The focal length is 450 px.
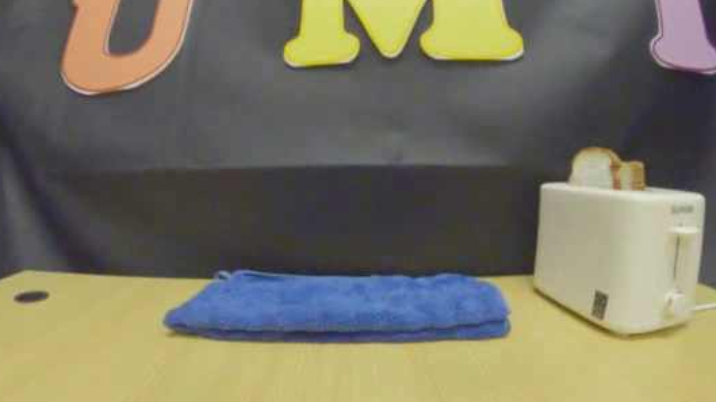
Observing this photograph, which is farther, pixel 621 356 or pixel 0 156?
pixel 0 156

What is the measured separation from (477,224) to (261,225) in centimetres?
31.7

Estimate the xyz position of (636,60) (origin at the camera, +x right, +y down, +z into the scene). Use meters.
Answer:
(0.426, -0.256, 0.532)

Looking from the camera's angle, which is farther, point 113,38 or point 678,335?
point 113,38

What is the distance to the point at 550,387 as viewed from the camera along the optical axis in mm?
288

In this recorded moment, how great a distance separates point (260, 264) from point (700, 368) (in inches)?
23.38

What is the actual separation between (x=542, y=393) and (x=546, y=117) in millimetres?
442

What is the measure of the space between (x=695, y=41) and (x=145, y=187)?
0.94 m

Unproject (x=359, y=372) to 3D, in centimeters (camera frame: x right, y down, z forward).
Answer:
(0.1, 16.3, 33.5)

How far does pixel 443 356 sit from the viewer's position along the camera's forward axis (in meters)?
0.36

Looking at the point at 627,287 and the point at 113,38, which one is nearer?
the point at 627,287

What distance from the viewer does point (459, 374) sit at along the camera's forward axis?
0.33 m

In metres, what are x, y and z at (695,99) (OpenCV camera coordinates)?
(0.538, -0.200, 0.519)

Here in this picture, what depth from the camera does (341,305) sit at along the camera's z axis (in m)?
0.44

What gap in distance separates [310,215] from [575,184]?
0.38 m

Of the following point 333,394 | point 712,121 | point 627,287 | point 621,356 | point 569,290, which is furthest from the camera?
point 712,121

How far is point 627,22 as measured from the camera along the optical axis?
20.73 inches

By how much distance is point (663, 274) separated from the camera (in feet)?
1.15

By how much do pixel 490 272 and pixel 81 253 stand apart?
716mm

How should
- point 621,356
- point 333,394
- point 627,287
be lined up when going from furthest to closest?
point 627,287, point 621,356, point 333,394

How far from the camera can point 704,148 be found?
0.53m

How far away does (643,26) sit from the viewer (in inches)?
20.46

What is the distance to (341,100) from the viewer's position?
0.61m
